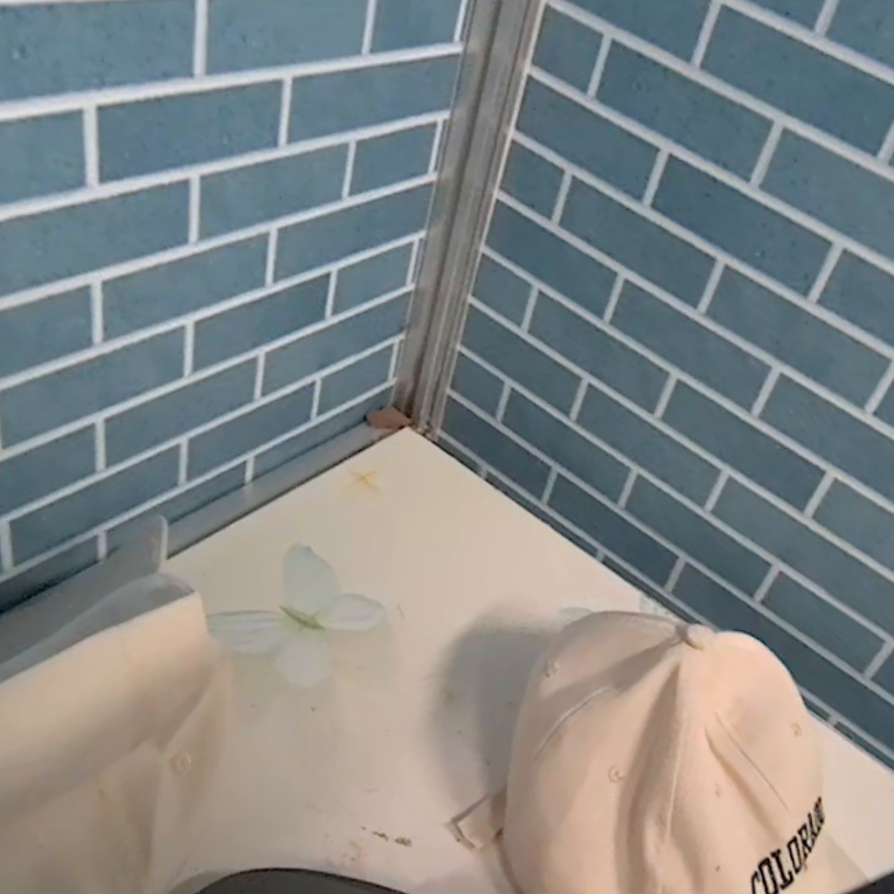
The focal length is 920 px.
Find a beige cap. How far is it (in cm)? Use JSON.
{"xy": [660, 833], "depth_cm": 45.1}
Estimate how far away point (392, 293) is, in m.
0.704
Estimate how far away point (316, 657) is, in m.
0.560
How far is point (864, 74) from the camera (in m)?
0.515
